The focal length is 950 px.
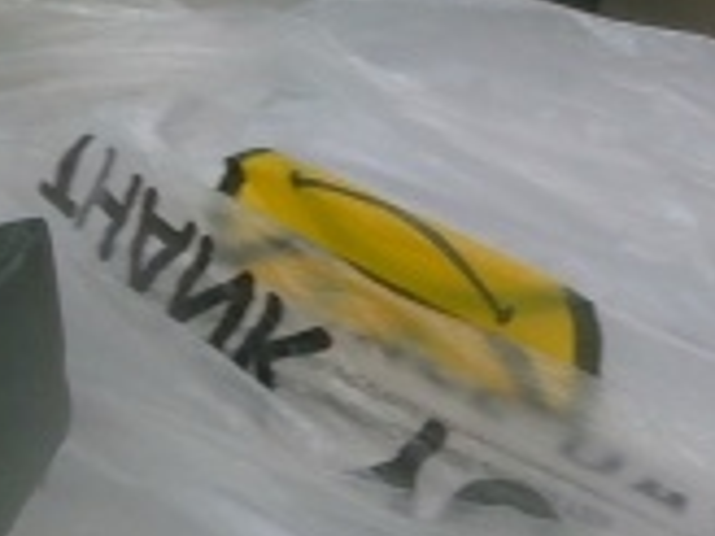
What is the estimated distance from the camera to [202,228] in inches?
10.13

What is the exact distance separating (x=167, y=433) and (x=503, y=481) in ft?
0.266

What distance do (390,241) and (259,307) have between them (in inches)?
1.46

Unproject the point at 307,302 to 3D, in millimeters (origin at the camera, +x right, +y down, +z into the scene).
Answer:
(-12, 8, 238)

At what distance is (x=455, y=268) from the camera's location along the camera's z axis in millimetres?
225

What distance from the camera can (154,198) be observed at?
0.876ft

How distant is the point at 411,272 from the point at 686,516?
0.082 m

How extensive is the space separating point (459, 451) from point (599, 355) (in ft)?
0.124

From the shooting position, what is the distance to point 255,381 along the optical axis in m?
0.235

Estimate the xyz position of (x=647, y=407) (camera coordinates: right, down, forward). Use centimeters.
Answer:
(6.3, 3.0, 20.5)

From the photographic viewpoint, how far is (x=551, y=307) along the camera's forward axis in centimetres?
21.3

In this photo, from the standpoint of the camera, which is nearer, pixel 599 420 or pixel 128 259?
pixel 599 420

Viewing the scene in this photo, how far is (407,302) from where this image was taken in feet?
0.746

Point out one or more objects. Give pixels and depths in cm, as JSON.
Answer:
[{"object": "bag", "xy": [429, 298], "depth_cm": 22.6}]

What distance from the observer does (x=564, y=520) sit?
20.1 cm

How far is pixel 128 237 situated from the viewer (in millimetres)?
265
